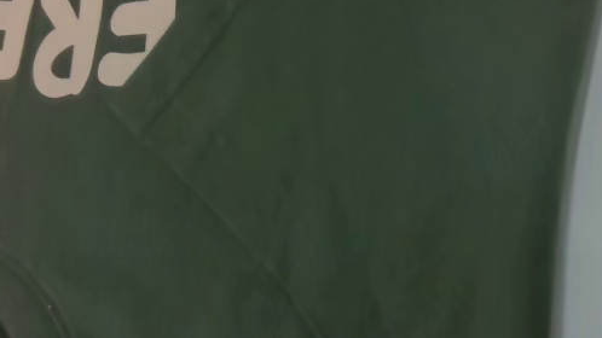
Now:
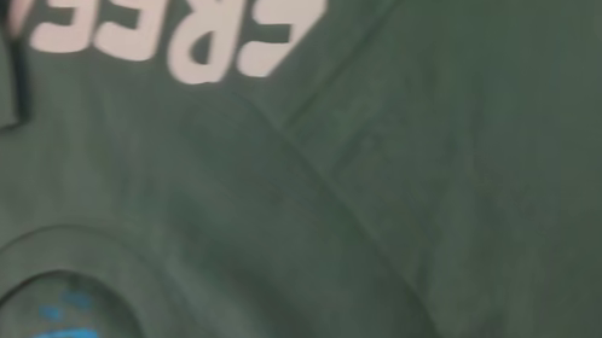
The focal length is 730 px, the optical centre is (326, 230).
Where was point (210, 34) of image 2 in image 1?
[71, 48]
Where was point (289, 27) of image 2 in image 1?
[144, 36]
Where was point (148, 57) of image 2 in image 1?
[13, 75]
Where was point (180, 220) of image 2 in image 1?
[48, 231]
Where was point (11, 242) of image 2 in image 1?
out of view
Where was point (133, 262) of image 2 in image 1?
[3, 278]
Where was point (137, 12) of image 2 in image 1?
[1, 33]
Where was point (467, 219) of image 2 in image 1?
[311, 204]
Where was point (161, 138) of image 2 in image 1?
[27, 152]
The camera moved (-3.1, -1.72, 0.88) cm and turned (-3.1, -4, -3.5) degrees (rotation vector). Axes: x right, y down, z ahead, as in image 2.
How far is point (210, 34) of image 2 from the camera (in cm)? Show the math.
In image 1: (71, 48)
Lens distortion: small
Corrected for the turn = (71, 48) rotated by (3.1, 4, 3.5) degrees = (136, -4)
Disparity in x = 136 - 210 = -74 px
Pixels from centre = 136 - 326 = -190 px
Depth = (focal length * move right - pixels from centre * move ahead) / disparity = (730 * (-3.1) - (-190) * 0.88) / (-74) = (-2263 - (-167.2)) / (-74) = -2095.8 / (-74) = 28.3 cm
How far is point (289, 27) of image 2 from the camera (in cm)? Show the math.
In image 1: (144, 36)
Lens distortion: small
Corrected for the turn = (144, 36) rotated by (3.1, 4, 3.5) degrees = (208, -13)
Disparity in x = 208 - 289 = -81 px
Pixels from centre = 208 - 326 = -118 px
Depth = (focal length * move right - pixels from centre * move ahead) / disparity = (730 * (-3.1) - (-118) * 0.88) / (-81) = (-2263 - (-103.84)) / (-81) = -2159.16 / (-81) = 26.7 cm
